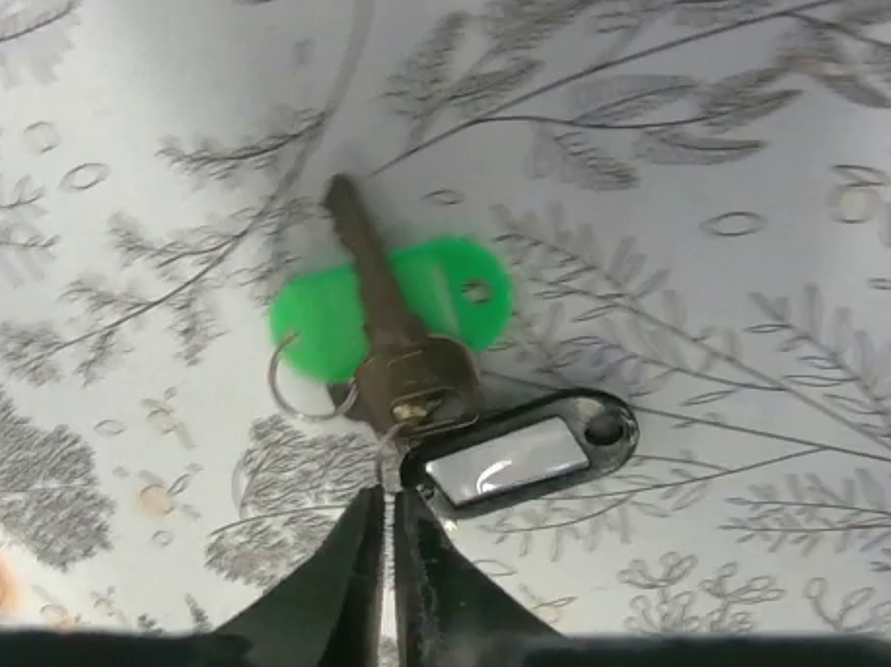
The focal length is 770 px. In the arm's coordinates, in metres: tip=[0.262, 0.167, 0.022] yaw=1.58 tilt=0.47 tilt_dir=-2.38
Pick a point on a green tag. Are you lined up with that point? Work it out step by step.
Green tag: pixel (458, 286)
Going straight down, the gripper lands at: (406, 474)
Gap right in the picture ≈ 0.008 m
Gap up in the picture ≈ 0.040 m
Picture right, in the arm's axes = (cos(yaw), sin(yaw)) = (cos(1.58), sin(1.58)) = (-0.009, 1.000)
Picture up, in the arm's axes = (-sin(yaw), cos(yaw)) = (-1.000, -0.009)
Move = gap right × picture right + gap up × picture up = 0.008 × (-0.009, 1.000) + 0.040 × (-1.000, -0.009) = (-0.040, 0.008) m
New position = tip + move = (0.262, 0.167) + (-0.040, 0.008) = (0.222, 0.175) m
Length of the move = √((-0.040)² + 0.008²) = 0.041 m
Lined up (within 0.02 m)? 0.041 ≥ 0.02, so no
